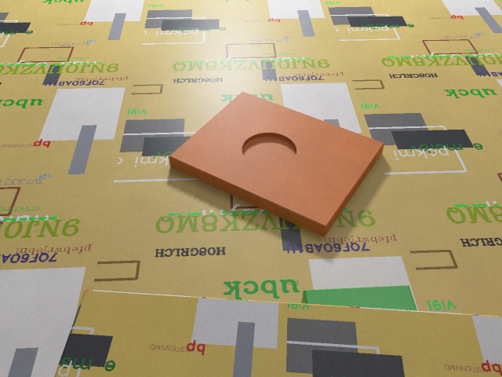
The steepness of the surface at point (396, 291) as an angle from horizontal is 0 degrees.
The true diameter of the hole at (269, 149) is 4 centimetres.
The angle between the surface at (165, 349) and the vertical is 90 degrees.
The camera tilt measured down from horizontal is 44 degrees.
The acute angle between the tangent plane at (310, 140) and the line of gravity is 90 degrees.
